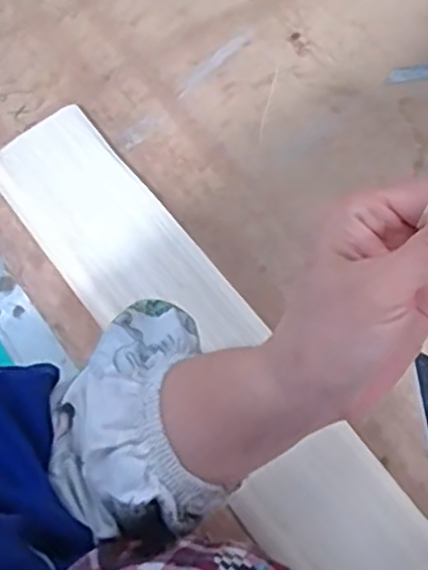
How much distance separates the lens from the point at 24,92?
0.729m

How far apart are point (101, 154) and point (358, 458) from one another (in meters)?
0.372

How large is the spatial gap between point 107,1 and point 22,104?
0.154 metres

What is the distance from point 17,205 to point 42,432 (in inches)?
14.75

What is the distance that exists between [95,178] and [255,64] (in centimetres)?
21.3

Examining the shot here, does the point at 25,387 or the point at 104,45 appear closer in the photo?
the point at 25,387

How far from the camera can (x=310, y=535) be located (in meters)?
0.580

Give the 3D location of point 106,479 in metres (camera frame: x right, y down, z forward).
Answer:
(-0.047, 0.085, 0.333)

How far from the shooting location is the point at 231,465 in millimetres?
322

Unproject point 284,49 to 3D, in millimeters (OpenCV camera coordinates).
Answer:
(77, -260, 736)

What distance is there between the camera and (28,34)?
0.750 metres

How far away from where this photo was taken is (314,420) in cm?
29.4

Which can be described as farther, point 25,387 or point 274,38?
point 274,38

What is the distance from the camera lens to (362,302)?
0.248 metres

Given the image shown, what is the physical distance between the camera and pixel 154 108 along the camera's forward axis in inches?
28.24

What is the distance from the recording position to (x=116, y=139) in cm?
71.1

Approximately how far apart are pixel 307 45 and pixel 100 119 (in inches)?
9.51

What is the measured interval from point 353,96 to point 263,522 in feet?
1.427

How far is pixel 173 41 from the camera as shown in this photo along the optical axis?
0.732m

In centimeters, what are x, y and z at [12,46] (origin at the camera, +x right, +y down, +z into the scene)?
(-21.7, -25.9, 74.2)
